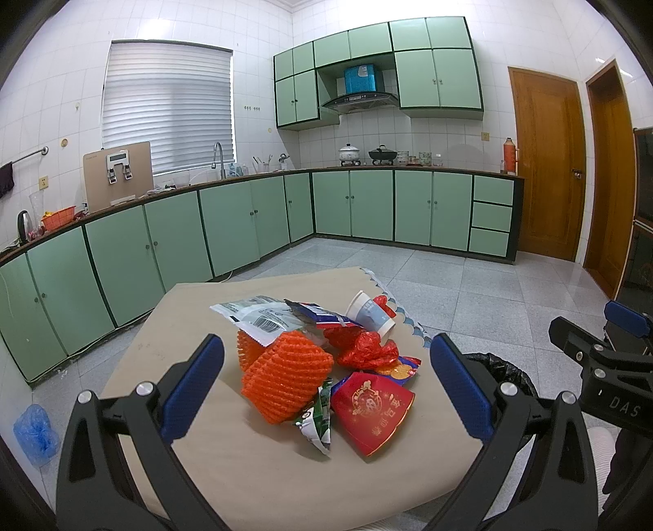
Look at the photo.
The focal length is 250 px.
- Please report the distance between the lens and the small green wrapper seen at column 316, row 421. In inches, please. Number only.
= 8.8
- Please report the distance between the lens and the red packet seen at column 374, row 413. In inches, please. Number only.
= 9.4
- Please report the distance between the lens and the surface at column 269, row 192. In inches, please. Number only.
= 84.4
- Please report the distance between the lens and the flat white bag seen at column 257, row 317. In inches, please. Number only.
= 12.4
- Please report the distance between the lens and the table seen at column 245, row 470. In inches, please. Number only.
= 7.7
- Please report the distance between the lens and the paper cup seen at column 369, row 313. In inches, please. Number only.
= 14.7
